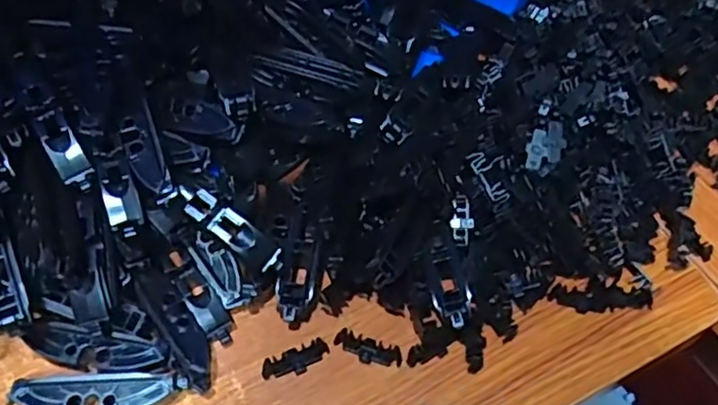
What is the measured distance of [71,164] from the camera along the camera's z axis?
318 mm

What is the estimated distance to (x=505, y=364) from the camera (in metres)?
0.345

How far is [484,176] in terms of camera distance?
383 millimetres

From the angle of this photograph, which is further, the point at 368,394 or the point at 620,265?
the point at 620,265

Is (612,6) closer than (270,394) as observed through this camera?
No

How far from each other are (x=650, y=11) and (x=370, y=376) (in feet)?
1.157

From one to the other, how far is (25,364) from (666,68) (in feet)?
1.518

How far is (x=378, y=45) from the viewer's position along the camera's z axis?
0.400 meters

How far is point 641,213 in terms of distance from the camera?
404mm

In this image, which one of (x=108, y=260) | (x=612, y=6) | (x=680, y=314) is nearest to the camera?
(x=108, y=260)

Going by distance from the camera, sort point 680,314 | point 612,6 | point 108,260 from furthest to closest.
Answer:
point 612,6 > point 680,314 > point 108,260

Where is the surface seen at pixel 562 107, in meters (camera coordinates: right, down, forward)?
(0.127, -0.059, 0.410)

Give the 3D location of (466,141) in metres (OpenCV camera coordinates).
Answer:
(0.065, -0.037, 0.401)

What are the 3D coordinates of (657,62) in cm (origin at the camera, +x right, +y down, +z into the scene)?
(21.3, -10.0, 47.2)

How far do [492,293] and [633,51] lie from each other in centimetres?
21.8

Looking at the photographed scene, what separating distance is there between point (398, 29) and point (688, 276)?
0.231 m

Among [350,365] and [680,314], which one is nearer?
[350,365]

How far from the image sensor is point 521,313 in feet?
1.196

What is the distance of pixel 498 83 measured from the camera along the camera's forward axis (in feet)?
1.388

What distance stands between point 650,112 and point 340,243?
9.38 inches

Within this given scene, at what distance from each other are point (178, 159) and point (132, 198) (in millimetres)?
43

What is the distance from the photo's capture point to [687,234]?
0.398 m

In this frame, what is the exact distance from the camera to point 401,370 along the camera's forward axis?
34.0 centimetres
